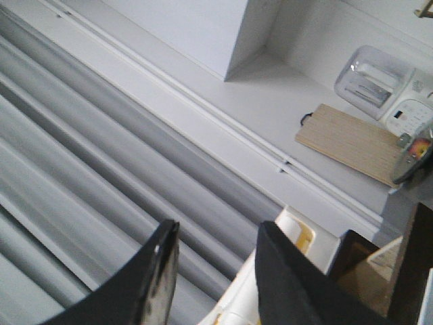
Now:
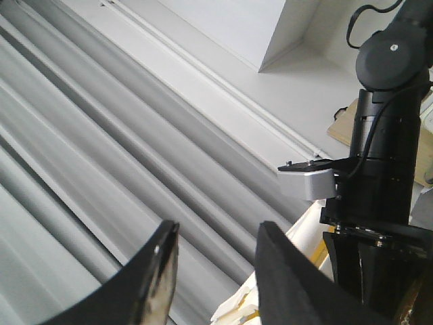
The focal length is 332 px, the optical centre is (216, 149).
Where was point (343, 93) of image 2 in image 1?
[307, 98]
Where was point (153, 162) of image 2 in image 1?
[120, 177]
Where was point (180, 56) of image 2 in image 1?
[144, 67]
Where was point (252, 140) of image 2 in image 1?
[221, 149]
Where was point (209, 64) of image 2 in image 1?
[174, 75]
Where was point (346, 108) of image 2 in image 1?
[311, 114]
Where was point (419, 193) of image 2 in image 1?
[388, 194]
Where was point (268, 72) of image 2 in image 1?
[234, 80]
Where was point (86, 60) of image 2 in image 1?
[44, 74]
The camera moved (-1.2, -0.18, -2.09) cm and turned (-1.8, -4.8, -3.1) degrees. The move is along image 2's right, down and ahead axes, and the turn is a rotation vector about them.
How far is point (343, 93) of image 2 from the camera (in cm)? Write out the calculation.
Same point in image 1: (307, 98)
Lens distortion: small
Corrected for the turn = (307, 98) rotated by (1.8, 4.8, 3.1) degrees = (341, 92)
Parallax in x = 341 - 343 = -2 px, too small to triangulate
Estimated depth ~ 140.4 cm
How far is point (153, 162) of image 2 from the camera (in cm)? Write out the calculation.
Same point in image 1: (120, 177)
Lens distortion: small
Corrected for the turn = (120, 177) rotated by (1.8, 4.8, 3.1) degrees = (149, 162)
Parallax in x = 149 - 153 = -4 px, too small to triangulate
Estimated depth ~ 109.3 cm
